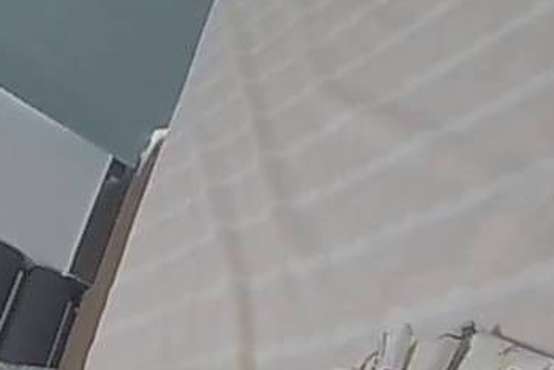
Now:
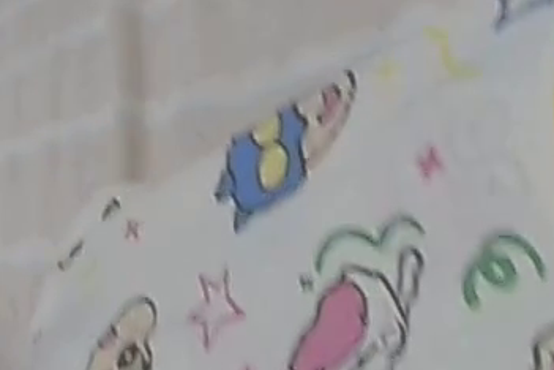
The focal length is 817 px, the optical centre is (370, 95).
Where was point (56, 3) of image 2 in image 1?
[187, 267]
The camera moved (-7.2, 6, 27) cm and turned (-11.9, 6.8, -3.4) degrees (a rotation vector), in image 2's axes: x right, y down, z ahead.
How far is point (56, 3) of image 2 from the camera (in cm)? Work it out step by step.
In image 1: (187, 267)
Lens distortion: too large to triangulate
Depth: about 58.7 cm
